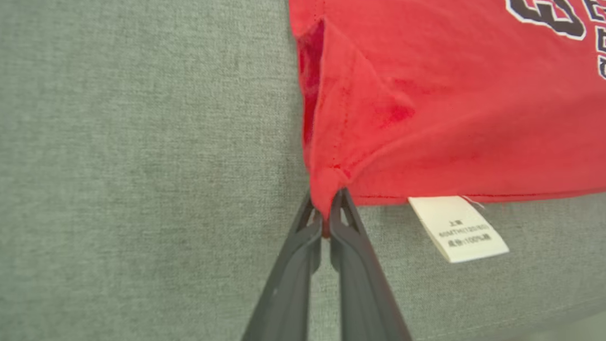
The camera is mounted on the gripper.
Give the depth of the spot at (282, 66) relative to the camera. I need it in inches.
4.7 inches

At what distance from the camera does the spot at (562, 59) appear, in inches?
6.2 inches

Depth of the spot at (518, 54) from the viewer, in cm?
15.1 centimetres

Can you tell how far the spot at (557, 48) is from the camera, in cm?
15.9 centimetres

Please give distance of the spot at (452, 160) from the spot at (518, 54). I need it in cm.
8.8 centimetres

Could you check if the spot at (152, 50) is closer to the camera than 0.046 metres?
no

